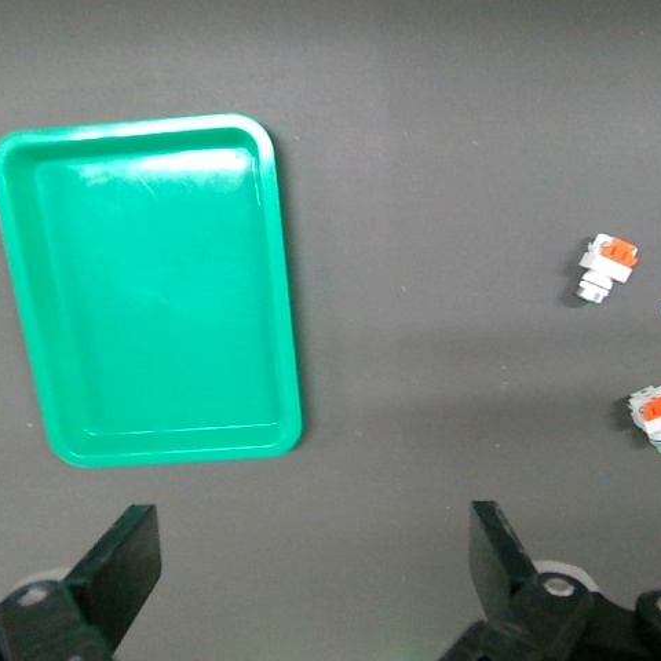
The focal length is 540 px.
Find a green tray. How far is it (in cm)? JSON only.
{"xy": [142, 226], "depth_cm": 52.1}
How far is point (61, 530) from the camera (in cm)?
60.2
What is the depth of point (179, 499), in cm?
59.0
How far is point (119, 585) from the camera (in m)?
0.125
